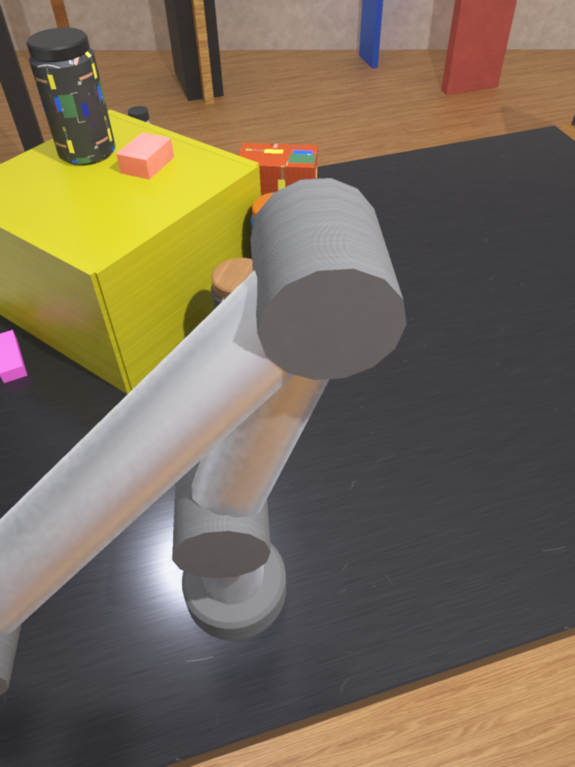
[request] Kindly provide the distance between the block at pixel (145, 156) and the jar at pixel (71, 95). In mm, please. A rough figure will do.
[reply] Looks like 104 mm.
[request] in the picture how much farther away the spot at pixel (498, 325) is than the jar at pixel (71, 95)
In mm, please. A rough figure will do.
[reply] Something like 121 mm.
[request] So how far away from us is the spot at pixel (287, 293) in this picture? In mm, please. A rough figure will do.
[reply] 290 mm, roughly.
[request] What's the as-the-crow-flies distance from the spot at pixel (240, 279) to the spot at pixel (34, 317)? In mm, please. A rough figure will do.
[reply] roughly 298 mm
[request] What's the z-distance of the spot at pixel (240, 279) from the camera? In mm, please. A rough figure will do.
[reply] Approximately 709 mm.
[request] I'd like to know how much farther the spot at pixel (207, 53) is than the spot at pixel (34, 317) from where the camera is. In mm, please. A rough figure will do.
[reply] Approximately 2380 mm.
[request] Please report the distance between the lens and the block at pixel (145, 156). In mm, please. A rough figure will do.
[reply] 759 mm.
